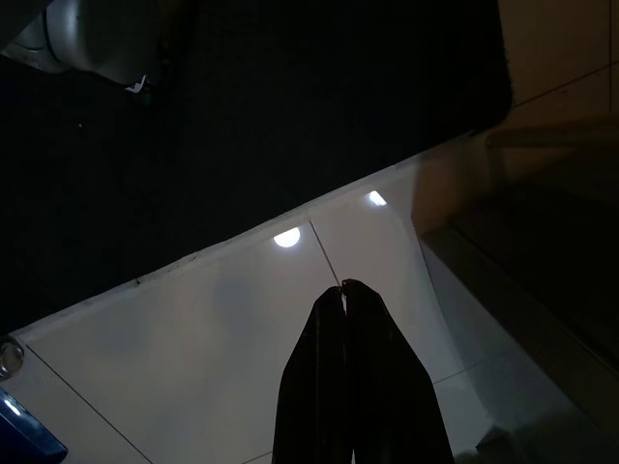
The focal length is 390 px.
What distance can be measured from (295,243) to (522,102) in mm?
505

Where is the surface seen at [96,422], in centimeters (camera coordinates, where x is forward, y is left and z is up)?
(87.7, 48.0, -44.0)

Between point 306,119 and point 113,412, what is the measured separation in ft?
2.51

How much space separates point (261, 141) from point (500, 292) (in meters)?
0.44

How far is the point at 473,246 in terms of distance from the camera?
26.43 inches

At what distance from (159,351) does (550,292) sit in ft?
2.40

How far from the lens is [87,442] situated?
2.935 feet

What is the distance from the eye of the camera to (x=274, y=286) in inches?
31.54

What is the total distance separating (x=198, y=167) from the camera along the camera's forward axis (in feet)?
2.22

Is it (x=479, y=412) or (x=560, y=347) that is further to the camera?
(x=479, y=412)

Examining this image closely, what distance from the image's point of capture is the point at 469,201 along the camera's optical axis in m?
0.80

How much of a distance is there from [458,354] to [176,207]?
0.70 metres

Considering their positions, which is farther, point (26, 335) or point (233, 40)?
point (26, 335)

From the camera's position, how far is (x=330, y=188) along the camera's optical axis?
2.375 ft

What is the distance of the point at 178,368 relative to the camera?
85.0 centimetres

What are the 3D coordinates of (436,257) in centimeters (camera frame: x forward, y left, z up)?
(70.8, -22.9, -5.5)

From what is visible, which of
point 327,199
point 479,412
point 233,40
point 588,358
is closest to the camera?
point 588,358

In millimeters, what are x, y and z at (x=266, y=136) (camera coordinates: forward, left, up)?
(668, 74, 154)

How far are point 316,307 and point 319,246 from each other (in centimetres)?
69.2

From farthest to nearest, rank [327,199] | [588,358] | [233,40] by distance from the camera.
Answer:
[327,199] → [233,40] → [588,358]

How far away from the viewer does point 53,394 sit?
2.748 ft

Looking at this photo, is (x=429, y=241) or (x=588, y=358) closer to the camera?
(x=588, y=358)

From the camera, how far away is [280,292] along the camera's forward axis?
80.8 cm
